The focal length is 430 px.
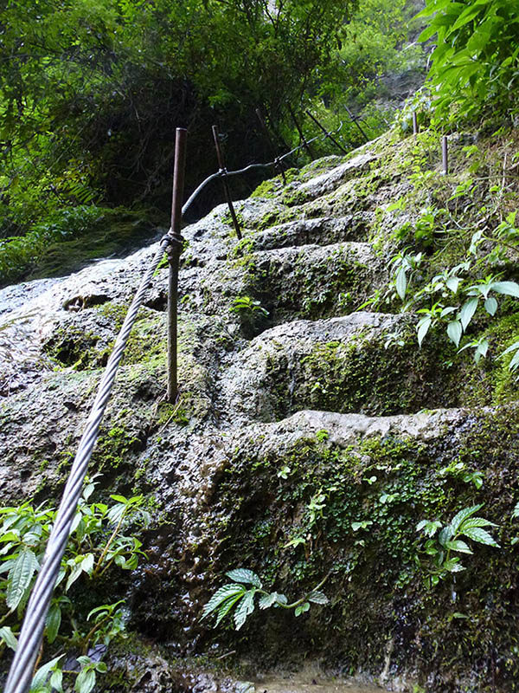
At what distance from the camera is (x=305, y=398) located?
2.73 meters

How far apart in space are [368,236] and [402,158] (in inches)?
41.2

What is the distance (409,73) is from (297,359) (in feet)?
44.5

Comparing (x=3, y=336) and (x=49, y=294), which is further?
(x=49, y=294)

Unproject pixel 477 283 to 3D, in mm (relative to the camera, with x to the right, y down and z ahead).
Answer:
(1298, -373, 2539)

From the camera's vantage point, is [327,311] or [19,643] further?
[327,311]

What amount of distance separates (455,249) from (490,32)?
4.01 feet

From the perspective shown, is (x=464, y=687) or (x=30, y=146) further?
(x=30, y=146)

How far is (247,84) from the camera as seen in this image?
7.20 m

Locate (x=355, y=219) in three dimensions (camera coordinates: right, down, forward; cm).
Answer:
(88, -116, 391)

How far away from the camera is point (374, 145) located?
531 centimetres

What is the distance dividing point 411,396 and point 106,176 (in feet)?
23.1

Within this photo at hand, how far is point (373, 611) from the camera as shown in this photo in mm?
1662

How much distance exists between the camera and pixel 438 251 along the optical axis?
293 centimetres

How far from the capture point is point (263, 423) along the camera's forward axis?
8.73 ft

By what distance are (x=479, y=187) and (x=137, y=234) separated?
4856 millimetres

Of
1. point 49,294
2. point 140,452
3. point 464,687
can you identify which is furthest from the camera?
point 49,294

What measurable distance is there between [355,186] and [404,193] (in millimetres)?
687

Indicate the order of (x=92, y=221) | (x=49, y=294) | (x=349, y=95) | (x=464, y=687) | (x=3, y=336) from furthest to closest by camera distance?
(x=349, y=95) > (x=92, y=221) > (x=49, y=294) > (x=3, y=336) > (x=464, y=687)

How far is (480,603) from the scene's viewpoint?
5.01 ft

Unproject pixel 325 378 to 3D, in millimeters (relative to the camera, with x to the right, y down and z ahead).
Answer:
(422, 201, 2725)

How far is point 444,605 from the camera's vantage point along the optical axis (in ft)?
5.16

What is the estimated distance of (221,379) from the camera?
9.77 ft
